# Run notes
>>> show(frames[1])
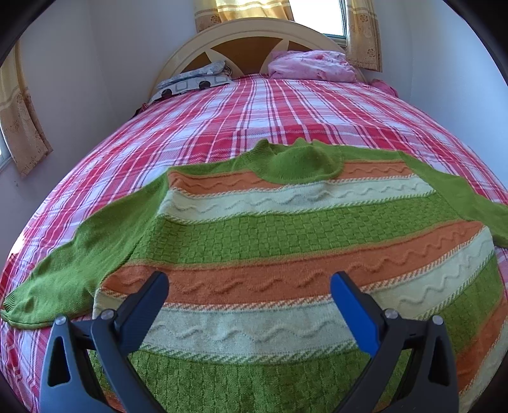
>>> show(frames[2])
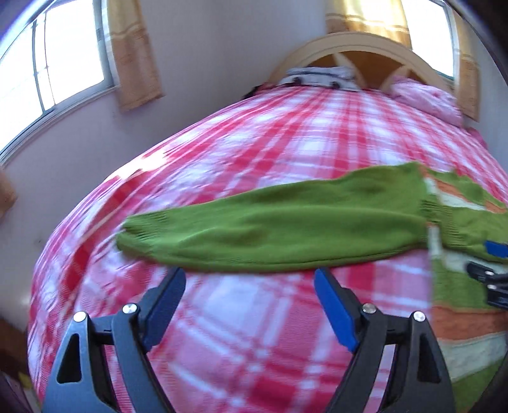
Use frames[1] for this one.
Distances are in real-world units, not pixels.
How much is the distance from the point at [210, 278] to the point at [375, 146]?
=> About 12.8 in.
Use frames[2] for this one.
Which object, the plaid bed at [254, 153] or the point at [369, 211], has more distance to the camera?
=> I think the plaid bed at [254, 153].
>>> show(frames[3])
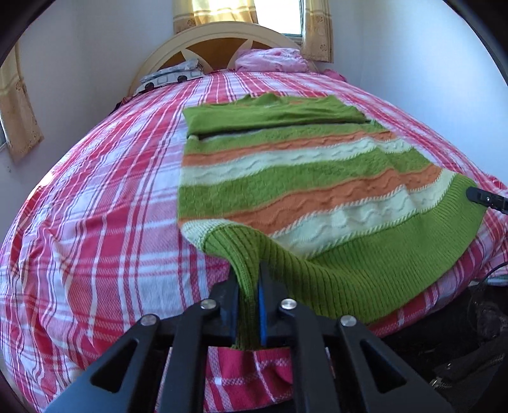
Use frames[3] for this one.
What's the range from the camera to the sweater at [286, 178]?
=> Roughly 8.3 in.
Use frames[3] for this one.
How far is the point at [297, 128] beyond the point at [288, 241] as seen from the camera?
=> About 5.7 in further away.
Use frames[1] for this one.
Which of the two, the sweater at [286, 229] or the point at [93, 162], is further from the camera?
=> I'd go with the point at [93, 162].
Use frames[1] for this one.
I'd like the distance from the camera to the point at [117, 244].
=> Estimated at 7.3 in.
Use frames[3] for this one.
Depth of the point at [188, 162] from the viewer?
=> The camera is 9.7 in from the point at [188, 162].
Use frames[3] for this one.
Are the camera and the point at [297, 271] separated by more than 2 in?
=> Yes.
